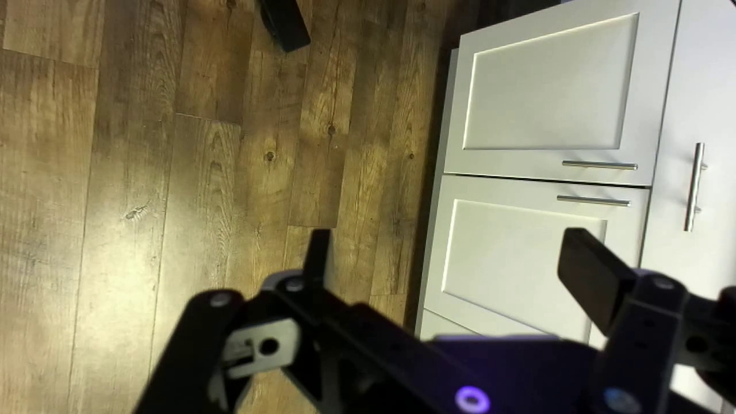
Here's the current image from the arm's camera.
Of pixel (x=681, y=69) and pixel (x=283, y=120), nearest the camera position is pixel (x=681, y=69).
Seen from the camera, of pixel (x=659, y=193) and pixel (x=339, y=333) the further one is pixel (x=659, y=193).
Taking depth into account, pixel (x=590, y=185) and pixel (x=681, y=69) are 0.265 m apart.
The Euclidean distance from pixel (x=630, y=295) to pixel (x=339, y=333) measures 0.077 m.
